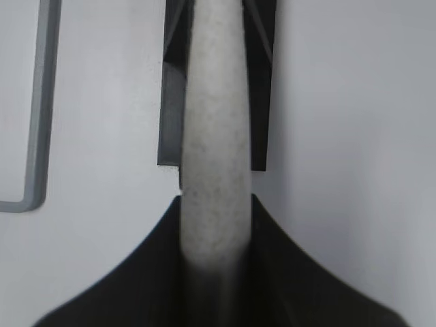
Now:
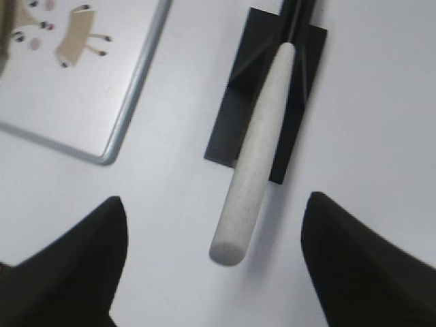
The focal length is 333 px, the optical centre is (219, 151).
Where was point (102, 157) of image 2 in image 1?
[24, 201]
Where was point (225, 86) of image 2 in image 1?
[161, 63]
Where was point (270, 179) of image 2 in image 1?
[250, 169]
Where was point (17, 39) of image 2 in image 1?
out of view
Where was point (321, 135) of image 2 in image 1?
[301, 94]
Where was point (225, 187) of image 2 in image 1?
hidden
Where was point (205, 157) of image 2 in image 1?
[159, 163]
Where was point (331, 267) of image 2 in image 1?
on the gripper
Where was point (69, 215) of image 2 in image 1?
[11, 281]
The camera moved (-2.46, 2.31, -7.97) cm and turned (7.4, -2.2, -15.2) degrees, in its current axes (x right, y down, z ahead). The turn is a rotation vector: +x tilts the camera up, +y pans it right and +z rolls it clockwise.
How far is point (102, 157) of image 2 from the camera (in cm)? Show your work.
Same point in image 1: (24, 201)
Lens distortion: small
With the camera's turn undone = (24, 201) rotated by (-7.4, 2.2, 15.2) degrees = (26, 192)
Disparity in x = 26 − 102 = -76 px
Pixels from centre = 26 − 219 = -193 px
Depth = (focal length × move right − pixels from centre × move ahead) ÷ disparity = (333 × (-2.46) − (-193) × (-7.97)) ÷ (-76) = (-819.18 − 1538.21) ÷ (-76) = -2357.39 ÷ (-76) = 31.0 cm
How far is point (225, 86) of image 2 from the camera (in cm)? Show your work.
Same point in image 1: (161, 63)
Lens distortion: small
With the camera's turn undone = (161, 63) rotated by (-7.4, 2.2, 15.2) degrees = (194, 98)
Disparity in x = 194 − 225 = -31 px
Pixels from centre = 194 − 219 = -25 px
Depth = (focal length × move right − pixels from centre × move ahead) ÷ disparity = (333 × (-2.46) − (-25) × (-7.97)) ÷ (-31) = (-819.18 − 199.25) ÷ (-31) = -1018.43 ÷ (-31) = 32.9 cm
